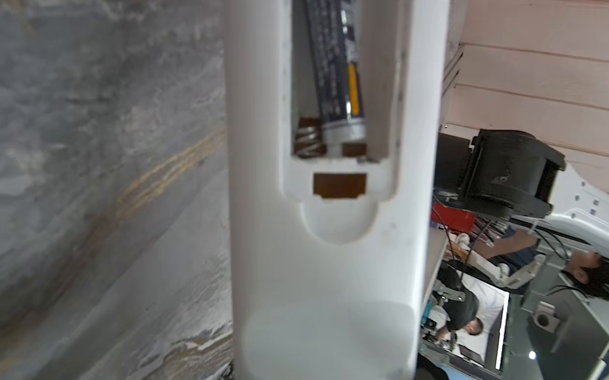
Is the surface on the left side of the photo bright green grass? No, it's a grey, marble-like surface with streaks.
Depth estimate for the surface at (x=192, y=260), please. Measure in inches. 4.6 inches
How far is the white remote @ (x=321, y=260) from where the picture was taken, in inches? 2.8 inches
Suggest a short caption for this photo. White device with its compartment open
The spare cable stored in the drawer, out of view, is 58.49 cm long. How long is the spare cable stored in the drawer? The spare cable is 58.49 cm long.
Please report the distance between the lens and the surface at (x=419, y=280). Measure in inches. 2.9 inches
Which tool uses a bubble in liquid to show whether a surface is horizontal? A spirit level
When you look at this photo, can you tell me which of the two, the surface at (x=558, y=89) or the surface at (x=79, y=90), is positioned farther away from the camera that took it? The surface at (x=558, y=89)
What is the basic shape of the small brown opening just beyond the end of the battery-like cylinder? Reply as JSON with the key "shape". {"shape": "rectangle"}
